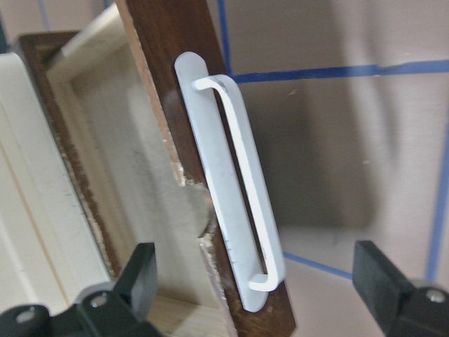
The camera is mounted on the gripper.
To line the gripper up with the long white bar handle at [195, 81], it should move 3.6 cm to the left and 8.2 cm up.
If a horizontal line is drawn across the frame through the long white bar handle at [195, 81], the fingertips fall below it.
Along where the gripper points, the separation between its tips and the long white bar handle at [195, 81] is 7.6 cm.
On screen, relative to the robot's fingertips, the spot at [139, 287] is lower.
